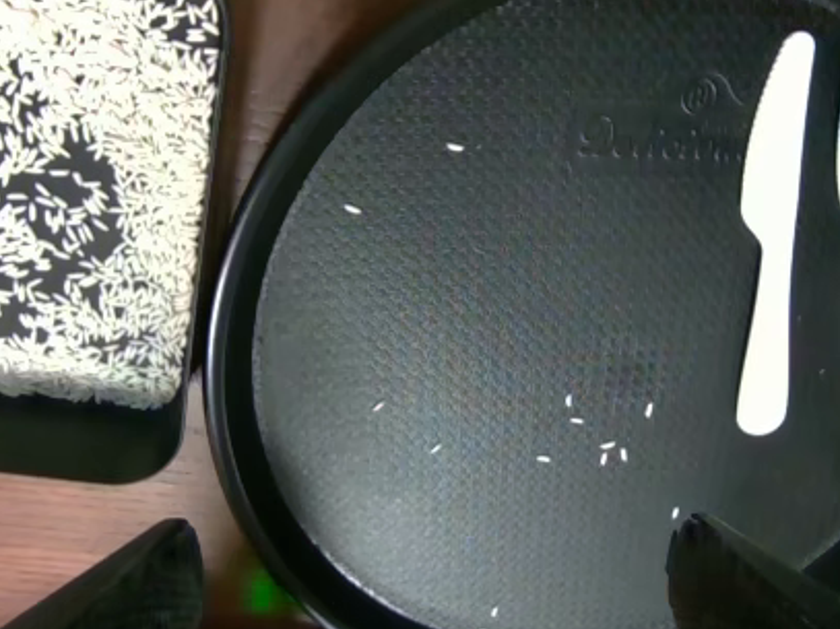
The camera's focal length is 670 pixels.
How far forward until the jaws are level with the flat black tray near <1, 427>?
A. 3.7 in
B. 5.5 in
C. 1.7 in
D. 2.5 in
B
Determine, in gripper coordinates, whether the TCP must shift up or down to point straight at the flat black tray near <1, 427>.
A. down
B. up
A
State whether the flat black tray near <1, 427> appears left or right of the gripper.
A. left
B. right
A
